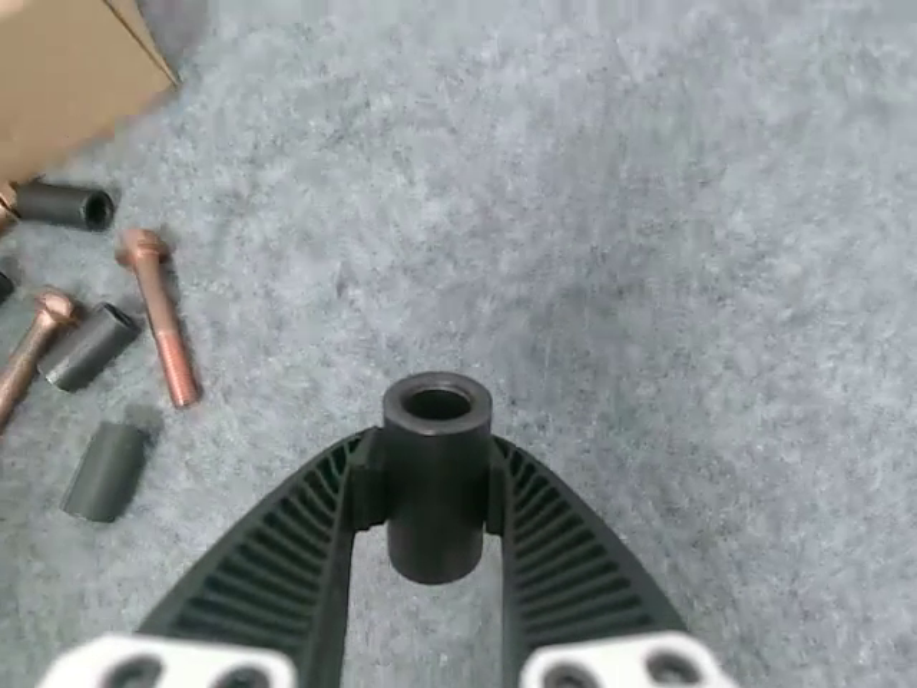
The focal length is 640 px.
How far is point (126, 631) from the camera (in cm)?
22.9
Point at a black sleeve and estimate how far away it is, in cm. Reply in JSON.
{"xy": [437, 480], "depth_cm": 11.5}
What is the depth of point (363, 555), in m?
0.23
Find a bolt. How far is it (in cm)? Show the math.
Position in the image: (162, 323)
Endpoints: (133, 229), (198, 399)
Size in the image = √((198 − 133)² + (399 − 229)²) = 182 px
Physical size ≈ 7.3 cm
Depth = focal length × physical size / size in the image = 640 × 7.3 / 182 = 25.7 cm
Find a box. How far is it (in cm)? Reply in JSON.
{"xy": [58, 73], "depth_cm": 24.6}
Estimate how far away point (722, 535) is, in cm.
21.5
